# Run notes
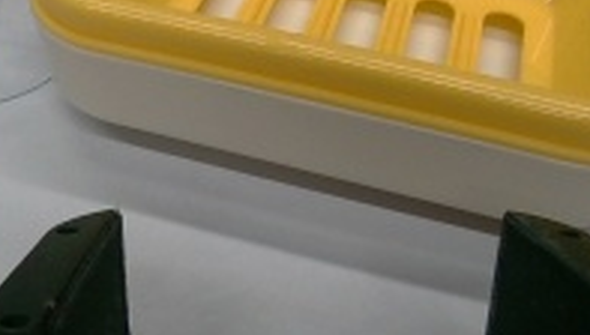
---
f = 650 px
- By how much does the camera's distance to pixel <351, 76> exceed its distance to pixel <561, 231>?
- 27 millimeters
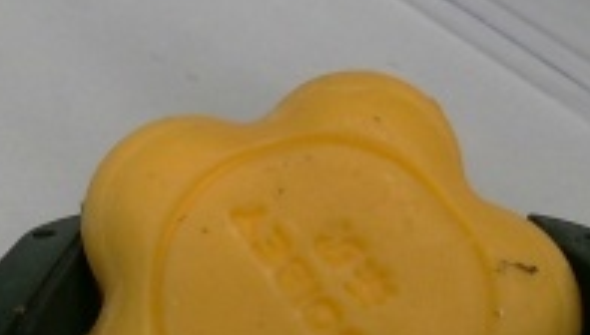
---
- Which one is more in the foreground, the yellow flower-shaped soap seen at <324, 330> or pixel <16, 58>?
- the yellow flower-shaped soap seen at <324, 330>
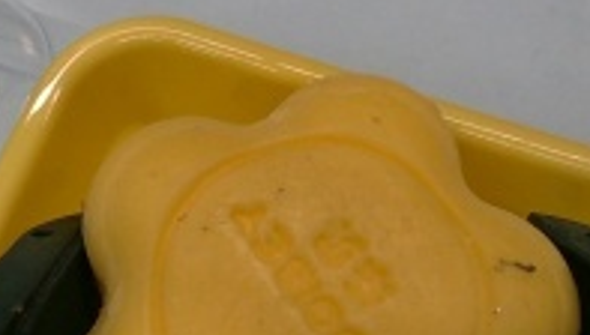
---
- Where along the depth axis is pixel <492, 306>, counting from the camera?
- 69 millimeters
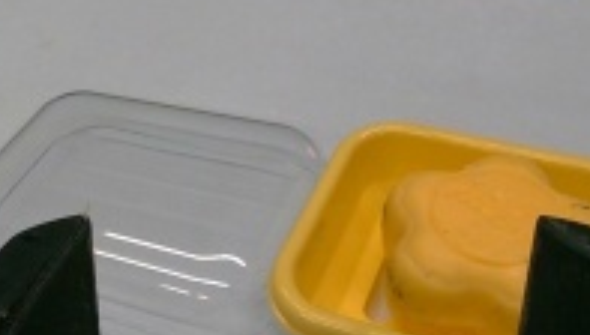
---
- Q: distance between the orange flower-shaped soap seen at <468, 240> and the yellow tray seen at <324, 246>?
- 48 millimeters
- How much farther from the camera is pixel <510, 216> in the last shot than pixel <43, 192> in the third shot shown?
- 74 millimeters
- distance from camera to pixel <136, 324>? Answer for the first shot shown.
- 119 millimeters
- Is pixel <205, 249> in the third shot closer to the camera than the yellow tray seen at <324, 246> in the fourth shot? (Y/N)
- Y
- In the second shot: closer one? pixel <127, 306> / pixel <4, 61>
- pixel <127, 306>
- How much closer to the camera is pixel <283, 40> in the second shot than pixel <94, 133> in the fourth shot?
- 138 millimeters
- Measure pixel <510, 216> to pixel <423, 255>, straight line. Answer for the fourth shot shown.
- 28 millimeters
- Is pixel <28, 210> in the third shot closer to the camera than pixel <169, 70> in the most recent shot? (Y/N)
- Y
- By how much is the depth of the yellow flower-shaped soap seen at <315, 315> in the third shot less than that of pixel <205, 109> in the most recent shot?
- 242 millimeters
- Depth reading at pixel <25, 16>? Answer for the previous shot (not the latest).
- 159 millimeters
